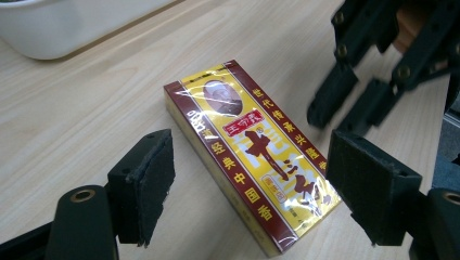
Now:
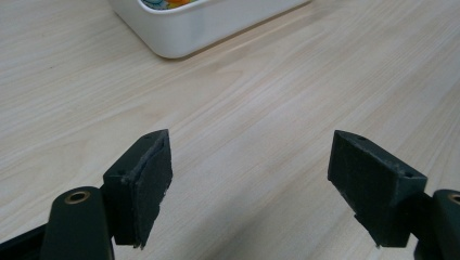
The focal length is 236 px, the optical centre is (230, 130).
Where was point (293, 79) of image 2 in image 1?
[193, 71]
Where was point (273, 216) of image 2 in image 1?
[175, 220]
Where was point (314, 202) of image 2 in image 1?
[215, 197]
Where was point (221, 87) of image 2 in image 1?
[113, 88]
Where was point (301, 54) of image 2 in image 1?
[200, 44]
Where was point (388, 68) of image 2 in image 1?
[285, 52]
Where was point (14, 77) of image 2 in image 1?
out of view
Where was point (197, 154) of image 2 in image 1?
[87, 168]
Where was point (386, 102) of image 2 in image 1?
[283, 85]
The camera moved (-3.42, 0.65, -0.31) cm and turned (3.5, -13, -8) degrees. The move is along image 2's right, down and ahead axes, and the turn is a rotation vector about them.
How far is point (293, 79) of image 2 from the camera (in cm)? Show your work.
Same point in image 1: (193, 71)
Lens distortion: small
With the camera's turn undone = (193, 71) rotated by (-3.5, 13, 8) degrees = (254, 86)
Parallax in x = 254 − 293 = -39 px
Pixels from centre = 254 − 230 = 24 px
Depth = (focal length × move right − pixels from centre × move ahead) / parallax = (236 × (-3.42) − 24 × (-0.31)) / (-39) = (-807.12 − (-7.44)) / (-39) = -799.68 / (-39) = 20.5 cm
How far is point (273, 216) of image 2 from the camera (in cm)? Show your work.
Same point in image 1: (175, 220)
Lens distortion: small
With the camera's turn undone = (175, 220) rotated by (-3.5, 13, 8) degrees = (216, 229)
Parallax in x = 216 − 273 = -57 px
Pixels from centre = 216 − 230 = -14 px
Depth = (focal length × move right − pixels from centre × move ahead) / parallax = (236 × (-3.42) − (-14) × (-0.31)) / (-57) = (-807.12 − 4.34) / (-57) = -811.46 / (-57) = 14.2 cm
